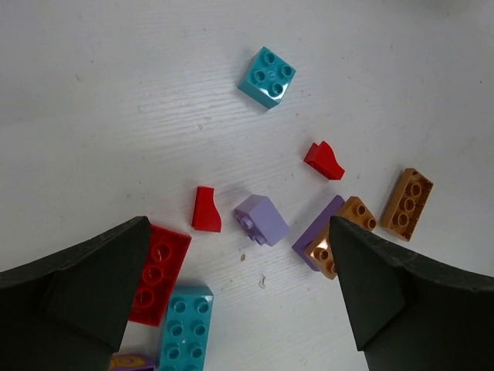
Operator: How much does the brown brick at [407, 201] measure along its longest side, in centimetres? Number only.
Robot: 6.3
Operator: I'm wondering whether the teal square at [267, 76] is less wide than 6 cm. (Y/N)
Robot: Y
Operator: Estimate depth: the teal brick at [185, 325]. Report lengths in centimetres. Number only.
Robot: 21.1
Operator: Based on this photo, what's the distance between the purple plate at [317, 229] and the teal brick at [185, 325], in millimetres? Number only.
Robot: 125
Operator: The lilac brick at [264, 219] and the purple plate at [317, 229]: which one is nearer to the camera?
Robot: lilac brick
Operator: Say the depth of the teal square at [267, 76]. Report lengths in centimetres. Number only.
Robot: 22.5
